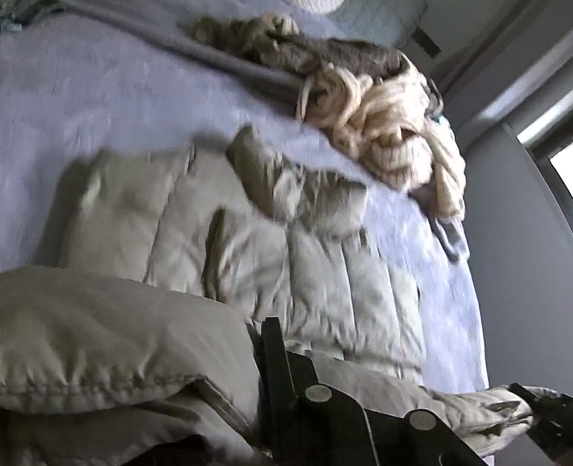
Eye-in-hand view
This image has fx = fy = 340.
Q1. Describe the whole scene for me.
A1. A padded, greyish-beige garment is spread over a blue-grey surface, with more puffy fabric close to the camera. Dark gripper parts reach in from the bottom edge. Towards the top right lies a bunched-up pile of soft-looking material in pale cream and brown.

Q2. Can you tell me which is farther away, the spot at <417, 263> or the spot at <32, 350>?
A2. The spot at <417, 263>

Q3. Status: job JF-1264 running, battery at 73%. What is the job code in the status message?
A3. The job code is JF-1264.

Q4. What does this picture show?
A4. It shows a quilted, greyish-beige puffer garment on a blue-grey surface, with a black gripper in the foreground.

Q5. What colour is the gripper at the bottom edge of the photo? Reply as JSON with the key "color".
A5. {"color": "black"}

Q6. Which lies at a shorter distance from the camera: the beige quilted puffer jacket located at <241, 240> or the spot at <131, 225>?
A6. The spot at <131, 225>

Q7. depth from camera for the spot at <284, 136>
Give it in m.
A7. 0.658 metres

